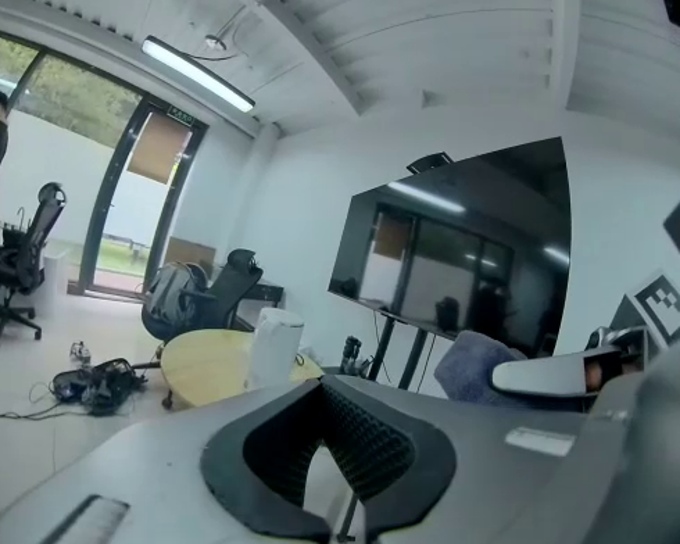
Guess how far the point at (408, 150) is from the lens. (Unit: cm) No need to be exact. 147 centimetres.
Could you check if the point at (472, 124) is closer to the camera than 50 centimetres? No.
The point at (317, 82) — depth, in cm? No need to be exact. 161 centimetres.
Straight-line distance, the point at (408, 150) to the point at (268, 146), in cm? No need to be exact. 194 centimetres.
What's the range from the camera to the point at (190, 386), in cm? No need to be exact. 42 centimetres.
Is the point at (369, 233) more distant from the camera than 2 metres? No.
